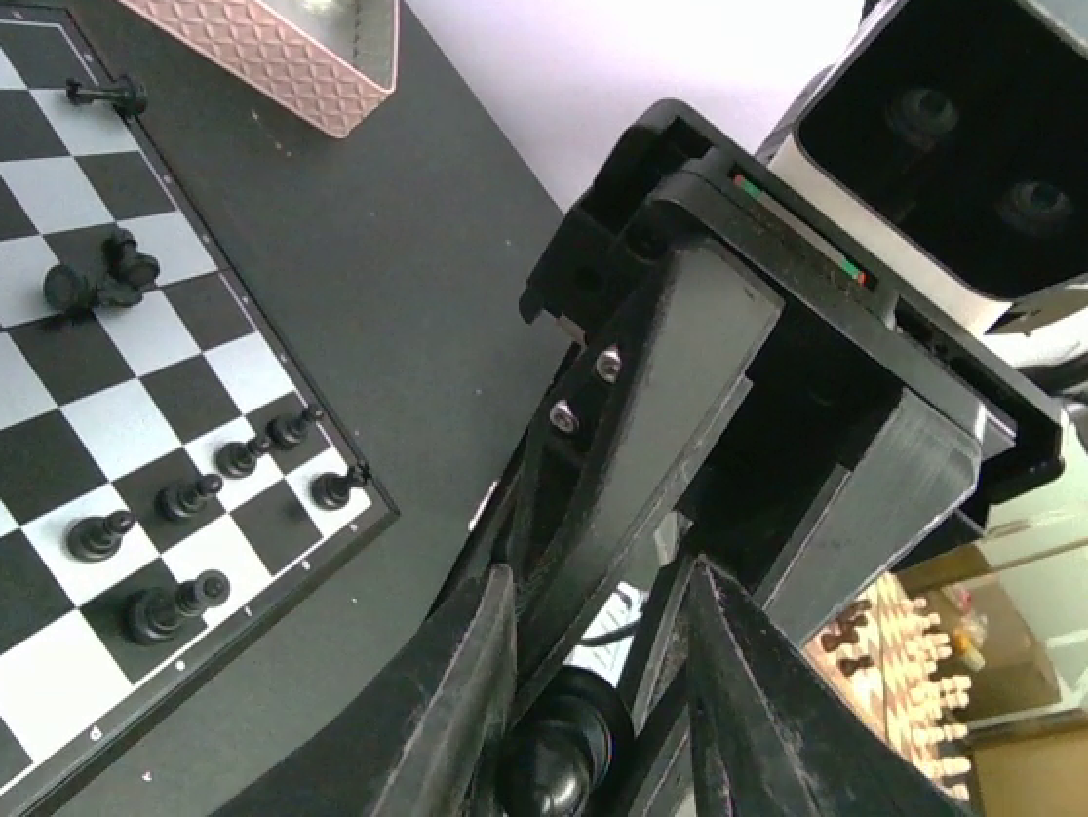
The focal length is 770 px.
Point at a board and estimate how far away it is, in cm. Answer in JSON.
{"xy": [104, 406], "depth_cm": 27.9}
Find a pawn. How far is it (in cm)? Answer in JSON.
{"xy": [96, 535], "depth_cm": 25.0}
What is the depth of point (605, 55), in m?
0.673
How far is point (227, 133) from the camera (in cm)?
41.0
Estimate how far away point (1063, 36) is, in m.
0.082
